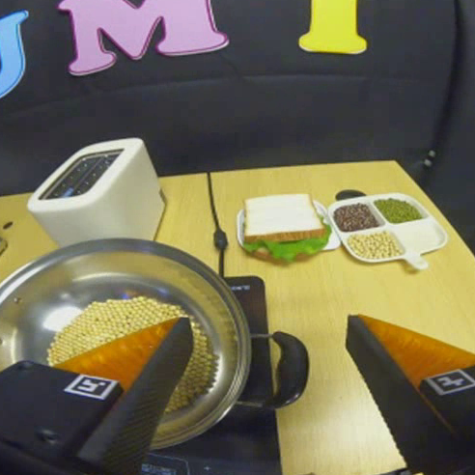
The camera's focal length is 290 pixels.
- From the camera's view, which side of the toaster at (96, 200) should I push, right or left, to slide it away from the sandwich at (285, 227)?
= right
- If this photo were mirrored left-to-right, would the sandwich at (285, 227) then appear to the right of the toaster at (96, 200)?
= no
